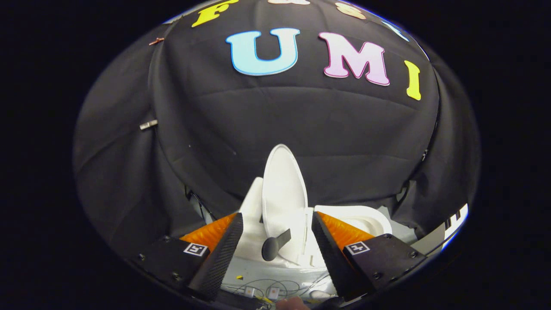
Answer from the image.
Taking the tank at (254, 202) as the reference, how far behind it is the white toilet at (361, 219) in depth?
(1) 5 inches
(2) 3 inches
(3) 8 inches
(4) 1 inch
1

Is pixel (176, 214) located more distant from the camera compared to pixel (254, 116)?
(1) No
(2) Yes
2

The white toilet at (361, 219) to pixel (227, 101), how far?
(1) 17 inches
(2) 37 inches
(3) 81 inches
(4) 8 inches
2

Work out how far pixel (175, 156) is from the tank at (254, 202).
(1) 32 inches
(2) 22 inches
2

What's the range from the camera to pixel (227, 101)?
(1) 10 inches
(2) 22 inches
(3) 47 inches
2

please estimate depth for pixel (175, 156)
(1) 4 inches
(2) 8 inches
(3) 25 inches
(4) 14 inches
3

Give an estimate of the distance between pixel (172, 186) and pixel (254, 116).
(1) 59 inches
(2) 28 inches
2

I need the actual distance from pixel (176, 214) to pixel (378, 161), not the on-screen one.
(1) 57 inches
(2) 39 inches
1

